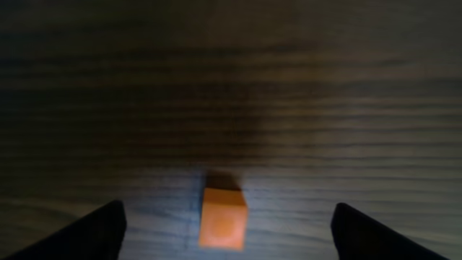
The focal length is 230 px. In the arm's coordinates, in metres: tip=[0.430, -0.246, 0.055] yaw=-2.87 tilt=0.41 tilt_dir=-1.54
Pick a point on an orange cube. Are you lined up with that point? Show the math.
Orange cube: pixel (225, 211)
Going straight down, the gripper lands at: (219, 178)
Offset right in the picture ≈ 0.003 m
Offset up in the picture ≈ -0.012 m
Picture right, in the arm's axes = (cos(yaw), sin(yaw)) = (cos(-2.87), sin(-2.87)) = (-0.963, -0.268)
Picture up, in the arm's axes = (-sin(yaw), cos(yaw)) = (0.268, -0.963)
Move = offset right × picture right + offset up × picture up = 0.003 × (-0.963, -0.268) + (-0.012) × (0.268, -0.963) = (-0.006, 0.011) m
Goal = tip + move = (0.430, -0.246) + (-0.006, 0.011) = (0.424, -0.235) m
Distance to move = √((-0.006)² + 0.011²) = 0.013 m
Lined up (within 0.02 m)? 0.013 < 0.02, so yes
